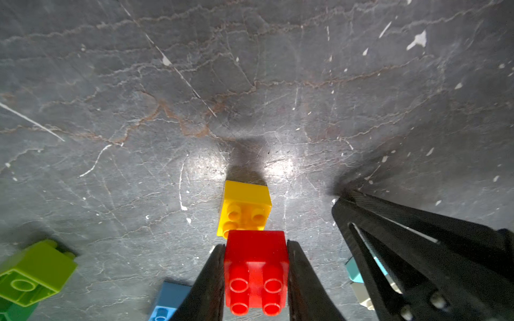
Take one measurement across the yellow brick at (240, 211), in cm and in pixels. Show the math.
True size ~ 3.1 cm
Edges: (221, 208), (268, 216)
Apparent size = sqrt((268 - 221)**2 + (216 - 208)**2) = 48 px
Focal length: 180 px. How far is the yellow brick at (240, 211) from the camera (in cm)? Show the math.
Distance = focal length * true size / apparent size = 180 * 3.1 / 48 = 11.6 cm
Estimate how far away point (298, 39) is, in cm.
9.3
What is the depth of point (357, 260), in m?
0.116
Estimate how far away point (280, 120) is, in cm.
11.2
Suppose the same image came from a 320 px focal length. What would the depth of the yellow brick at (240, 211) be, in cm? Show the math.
Distance = focal length * true size / apparent size = 320 * 3.1 / 48 = 20.7 cm
